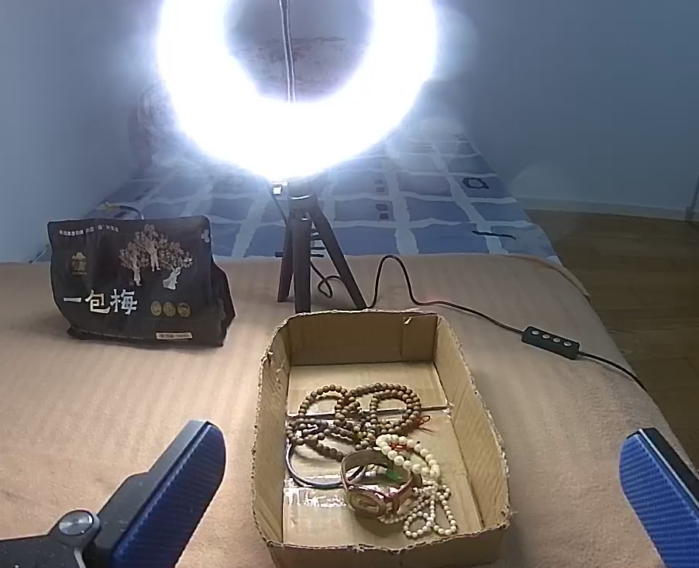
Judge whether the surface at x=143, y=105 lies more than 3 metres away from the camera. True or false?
False
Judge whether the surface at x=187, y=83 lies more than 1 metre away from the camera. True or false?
False
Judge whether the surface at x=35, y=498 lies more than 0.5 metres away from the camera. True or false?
False
